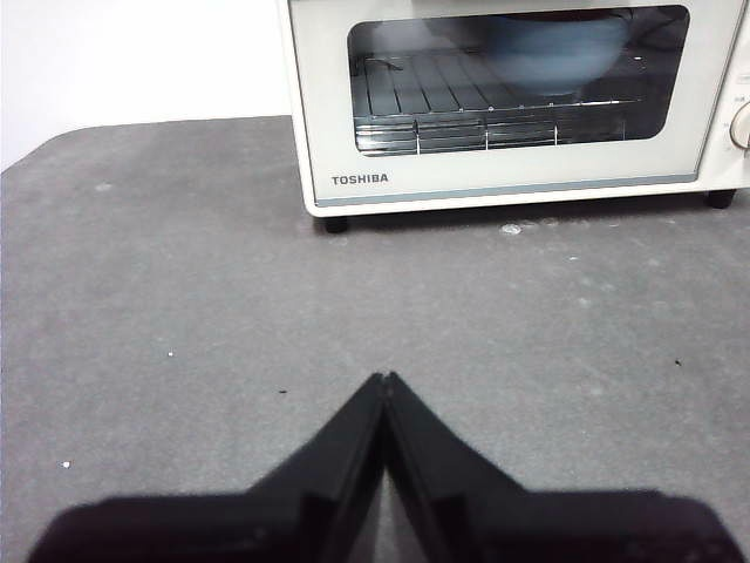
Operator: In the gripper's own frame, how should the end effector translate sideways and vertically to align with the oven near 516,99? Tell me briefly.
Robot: It's 0.090 meters to the right and 0.060 meters up.
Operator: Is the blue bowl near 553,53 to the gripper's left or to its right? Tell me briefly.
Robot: The answer is right.
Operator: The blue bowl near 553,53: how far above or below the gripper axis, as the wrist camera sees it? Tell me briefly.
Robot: A correction of 0.089 meters up.
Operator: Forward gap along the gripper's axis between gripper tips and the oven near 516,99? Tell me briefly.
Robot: The oven near 516,99: 0.285 meters.
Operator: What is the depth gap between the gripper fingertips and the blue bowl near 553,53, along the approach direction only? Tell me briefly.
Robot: Around 0.278 meters forward.
